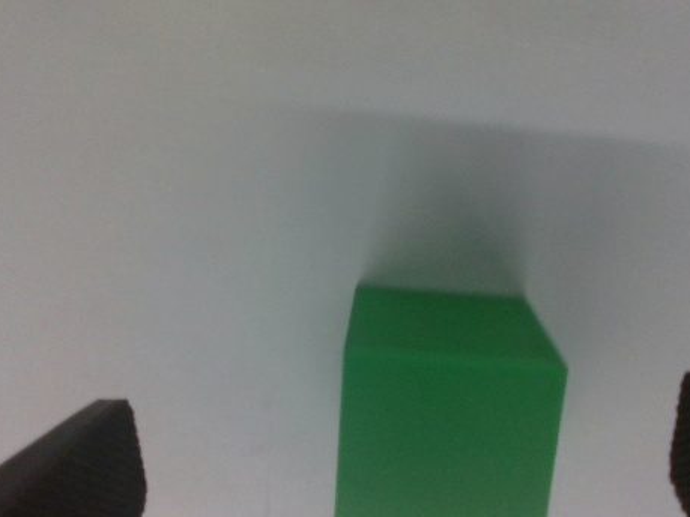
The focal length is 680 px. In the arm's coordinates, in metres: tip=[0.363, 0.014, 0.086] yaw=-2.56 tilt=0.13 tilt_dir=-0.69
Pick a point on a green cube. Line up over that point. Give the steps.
Green cube: at (454, 368)
Spot straight below the gripper: (404, 368)
Offset right in the image ≈ 0.011 m
Offset up in the image ≈ 0.000 m
Image right, in the arm's axes = (cos(yaw), sin(yaw)) = (cos(-2.56), sin(-2.56)) = (-0.836, -0.549)
Image up, in the arm's axes = (-sin(yaw), cos(yaw)) = (0.549, -0.836)
Move = offset right × image right + offset up × image up = 0.011 × (-0.836, -0.549) + 0.000 × (0.549, -0.836) = (-0.009, -0.006) m
Goal = tip + move = (0.363, 0.014) + (-0.009, -0.006) = (0.354, 0.008) m
Length of the move = √((-0.009)² + (-0.006)²) = 0.011 m
Lined up already (within 0.02 m)? 0.011 < 0.02, so yes
